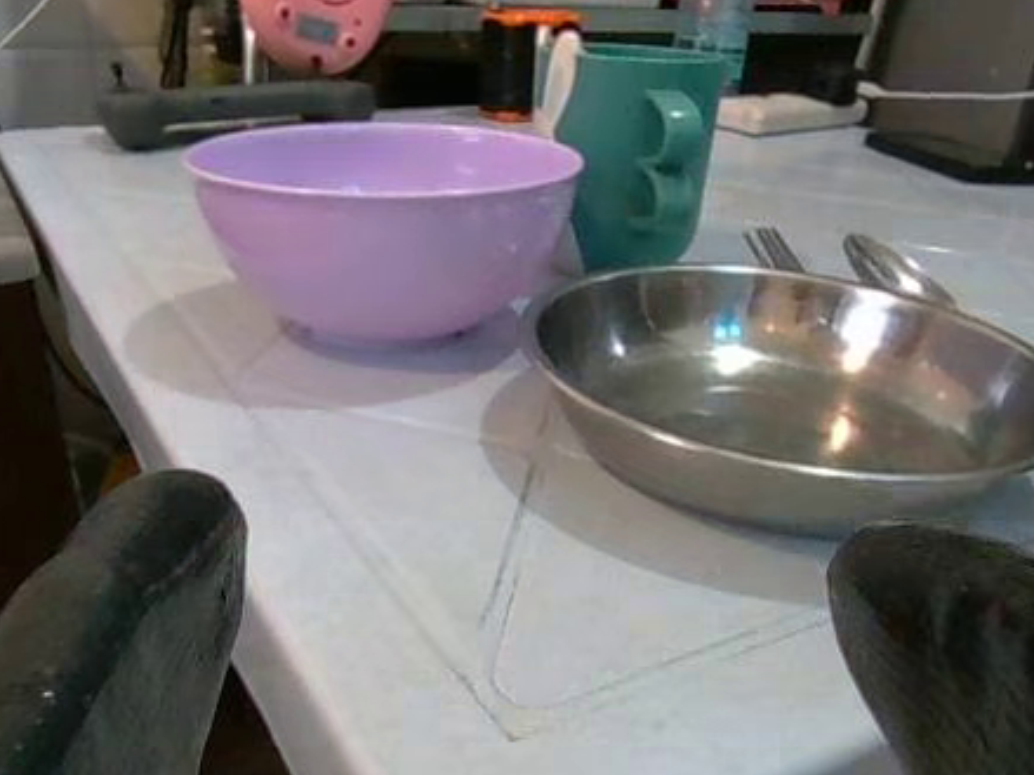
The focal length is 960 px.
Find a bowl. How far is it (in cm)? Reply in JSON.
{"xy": [387, 213], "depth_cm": 28.9}
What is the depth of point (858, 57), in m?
1.077
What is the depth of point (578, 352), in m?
0.318
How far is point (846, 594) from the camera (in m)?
0.098
